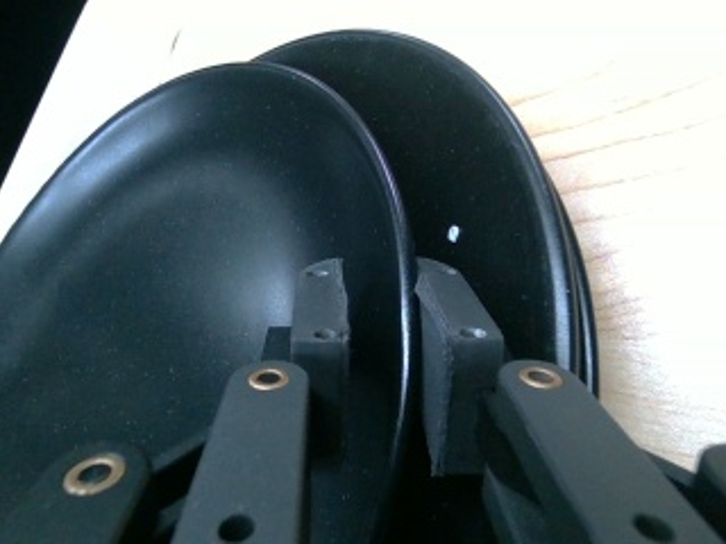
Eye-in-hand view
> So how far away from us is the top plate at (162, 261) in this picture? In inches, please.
~7.4 in
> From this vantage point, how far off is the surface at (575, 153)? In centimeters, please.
~13.2 cm
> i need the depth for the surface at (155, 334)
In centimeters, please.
~18.0 cm
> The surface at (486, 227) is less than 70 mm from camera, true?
no
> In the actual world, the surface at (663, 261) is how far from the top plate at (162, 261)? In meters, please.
~0.164 m
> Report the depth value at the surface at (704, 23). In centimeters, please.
~12.4 cm
